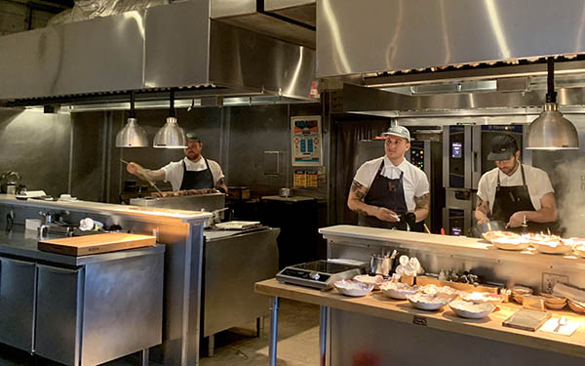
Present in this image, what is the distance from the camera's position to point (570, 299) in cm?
271

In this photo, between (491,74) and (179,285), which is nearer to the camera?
(491,74)

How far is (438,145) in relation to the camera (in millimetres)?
6195

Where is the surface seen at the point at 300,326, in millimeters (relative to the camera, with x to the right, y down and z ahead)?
(82, 1418, 5238)

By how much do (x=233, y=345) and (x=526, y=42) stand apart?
340cm

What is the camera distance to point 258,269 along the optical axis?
482cm

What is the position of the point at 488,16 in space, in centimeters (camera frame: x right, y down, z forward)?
(101, -86, 273)

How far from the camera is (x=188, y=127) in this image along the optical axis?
8445mm

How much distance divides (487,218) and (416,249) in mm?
2159

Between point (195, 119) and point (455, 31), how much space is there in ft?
20.1

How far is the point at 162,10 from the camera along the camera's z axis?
13.1 feet

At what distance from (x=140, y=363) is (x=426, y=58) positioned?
3.04m

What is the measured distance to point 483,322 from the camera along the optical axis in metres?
2.49

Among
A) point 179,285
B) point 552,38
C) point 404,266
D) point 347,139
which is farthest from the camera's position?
point 347,139

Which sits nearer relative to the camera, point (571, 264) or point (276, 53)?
point (571, 264)

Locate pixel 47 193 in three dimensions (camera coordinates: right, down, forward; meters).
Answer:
(-3.49, 0.15, 7.53)

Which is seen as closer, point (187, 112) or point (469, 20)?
point (469, 20)

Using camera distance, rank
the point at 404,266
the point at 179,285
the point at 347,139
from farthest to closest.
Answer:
the point at 347,139 → the point at 179,285 → the point at 404,266

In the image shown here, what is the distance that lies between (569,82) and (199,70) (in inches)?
141

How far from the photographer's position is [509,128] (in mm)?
5477

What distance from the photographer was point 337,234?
3.61 m

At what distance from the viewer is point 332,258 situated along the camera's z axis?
370cm

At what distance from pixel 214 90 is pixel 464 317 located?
2586 mm
